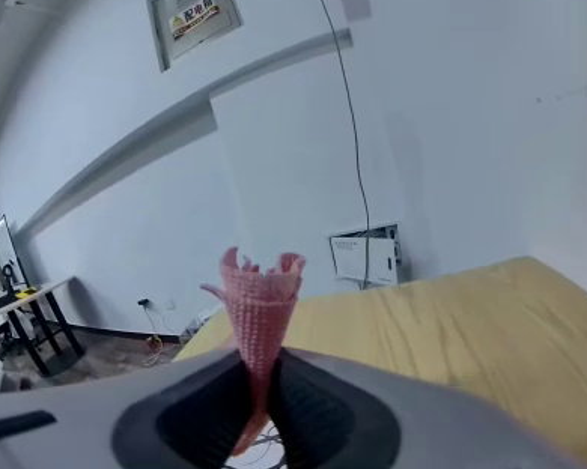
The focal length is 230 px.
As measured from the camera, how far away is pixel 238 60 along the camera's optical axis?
0.787 meters

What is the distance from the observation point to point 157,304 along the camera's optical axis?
1456 mm

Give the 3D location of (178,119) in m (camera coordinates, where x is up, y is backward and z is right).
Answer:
(0.623, -1.031, -0.597)

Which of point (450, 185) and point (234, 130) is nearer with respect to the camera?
point (450, 185)

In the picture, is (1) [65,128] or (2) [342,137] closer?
(2) [342,137]

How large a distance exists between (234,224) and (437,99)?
0.995 m

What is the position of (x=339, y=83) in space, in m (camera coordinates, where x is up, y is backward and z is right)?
(0.585, -0.793, 0.193)

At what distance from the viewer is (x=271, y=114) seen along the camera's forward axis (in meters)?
0.875

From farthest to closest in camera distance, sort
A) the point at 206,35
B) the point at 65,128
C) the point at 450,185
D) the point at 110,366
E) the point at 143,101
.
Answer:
the point at 110,366 → the point at 65,128 → the point at 143,101 → the point at 206,35 → the point at 450,185

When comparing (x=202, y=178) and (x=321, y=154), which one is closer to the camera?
(x=321, y=154)

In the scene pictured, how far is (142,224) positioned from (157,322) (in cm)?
81.2

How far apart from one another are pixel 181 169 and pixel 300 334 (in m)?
1.149

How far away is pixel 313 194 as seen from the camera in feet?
3.074

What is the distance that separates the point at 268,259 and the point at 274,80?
0.794m

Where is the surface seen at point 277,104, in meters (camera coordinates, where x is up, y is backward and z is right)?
(0.536, -0.858, -0.053)

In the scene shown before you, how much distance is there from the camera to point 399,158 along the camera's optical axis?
0.801 m

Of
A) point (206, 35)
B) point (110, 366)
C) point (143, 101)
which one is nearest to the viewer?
point (206, 35)

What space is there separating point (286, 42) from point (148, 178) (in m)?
1.061

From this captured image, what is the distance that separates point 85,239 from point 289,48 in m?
2.069

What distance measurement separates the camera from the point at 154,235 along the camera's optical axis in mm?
1284

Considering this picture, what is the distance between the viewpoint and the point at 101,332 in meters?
1.769

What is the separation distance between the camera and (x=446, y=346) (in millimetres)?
217

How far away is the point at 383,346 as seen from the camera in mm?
249
